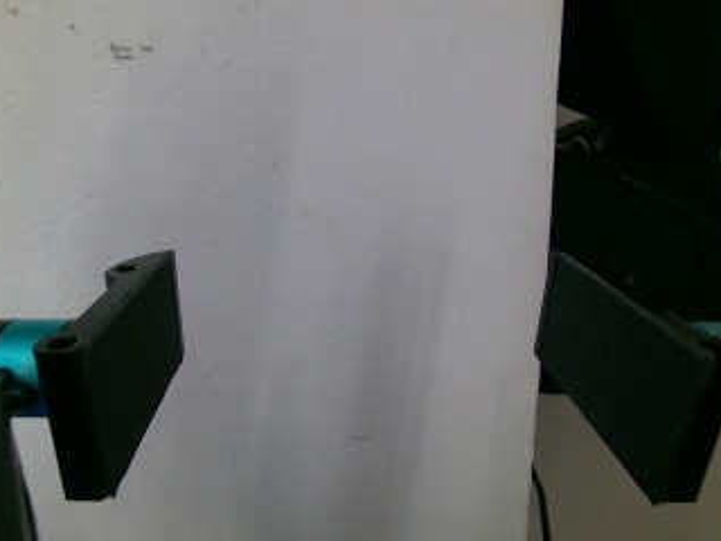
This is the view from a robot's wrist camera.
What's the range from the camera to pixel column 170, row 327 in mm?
100
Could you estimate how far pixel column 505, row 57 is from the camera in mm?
186
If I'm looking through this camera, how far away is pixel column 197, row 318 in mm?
170
